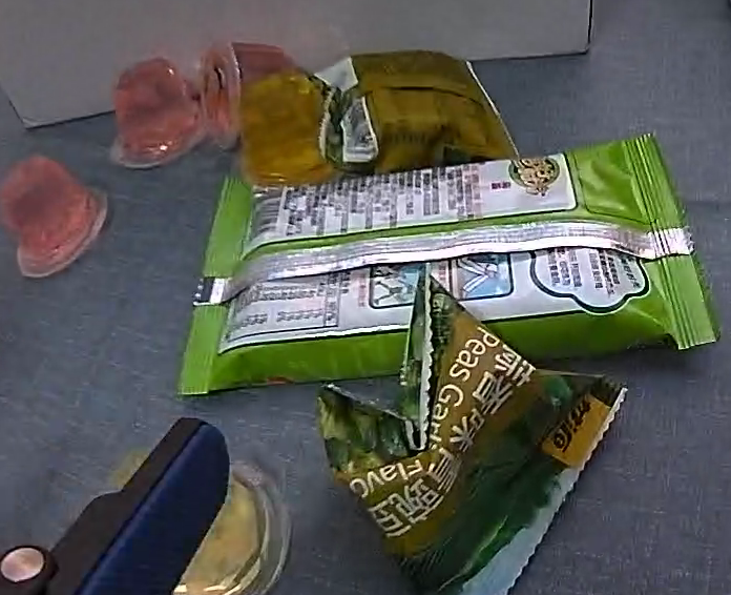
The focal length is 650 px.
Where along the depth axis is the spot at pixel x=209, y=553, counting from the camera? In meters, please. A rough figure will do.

0.15 m

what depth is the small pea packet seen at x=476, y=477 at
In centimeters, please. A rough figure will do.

14 cm

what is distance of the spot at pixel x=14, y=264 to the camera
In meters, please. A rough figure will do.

0.24 m

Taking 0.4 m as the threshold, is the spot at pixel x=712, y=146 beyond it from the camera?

No

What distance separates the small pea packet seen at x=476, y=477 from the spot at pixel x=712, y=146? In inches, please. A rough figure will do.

6 in

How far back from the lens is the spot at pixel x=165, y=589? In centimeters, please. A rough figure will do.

9 cm

